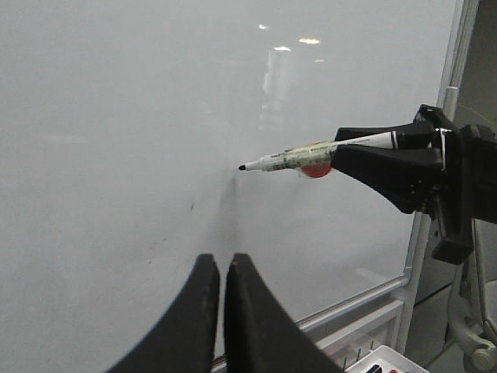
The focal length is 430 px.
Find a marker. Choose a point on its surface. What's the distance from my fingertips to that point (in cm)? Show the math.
Where the fingertips would meet: pixel (223, 284), depth ~ 11.6 cm
Marker: pixel (310, 159), depth ~ 34.3 cm
Forward = object depth - fingertip depth = 34.3 - 11.6 = 22.7 cm
Right of the fingertips ~ 6.9 cm
Down from the fingertips ~ -3.6 cm
Distance = sqrt(forward**2 + right**2 + down**2) = sqrt(22.7**2 + 6.9**2 + (-3.6)**2) = 24.0 cm
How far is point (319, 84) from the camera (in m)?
0.445
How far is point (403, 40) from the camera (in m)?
0.540
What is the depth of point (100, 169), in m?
0.293
